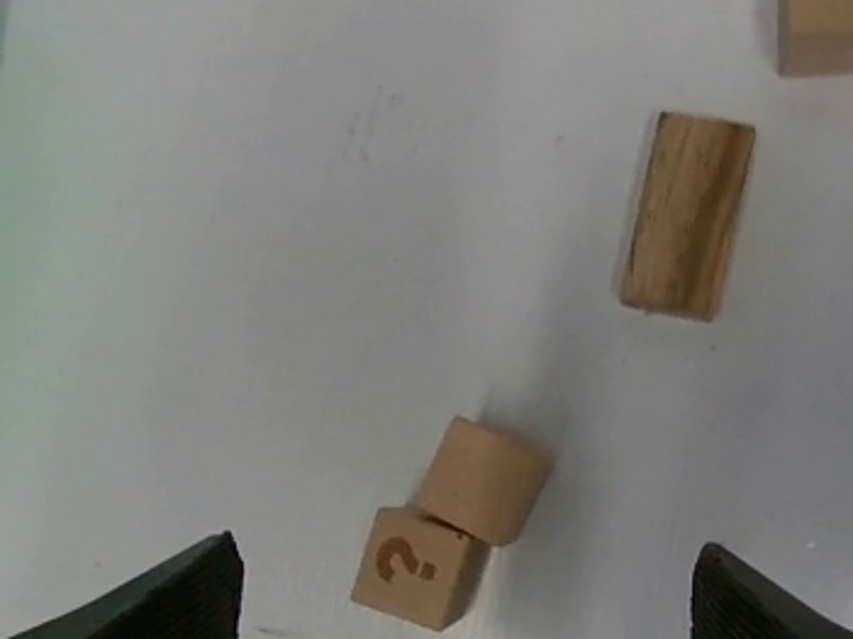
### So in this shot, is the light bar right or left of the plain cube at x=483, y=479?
Right

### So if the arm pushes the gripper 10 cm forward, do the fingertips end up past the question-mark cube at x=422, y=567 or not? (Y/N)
Y

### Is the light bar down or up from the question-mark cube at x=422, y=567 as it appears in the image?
Up

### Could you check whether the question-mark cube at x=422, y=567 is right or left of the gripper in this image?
Left

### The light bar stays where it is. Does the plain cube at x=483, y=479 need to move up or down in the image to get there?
Up

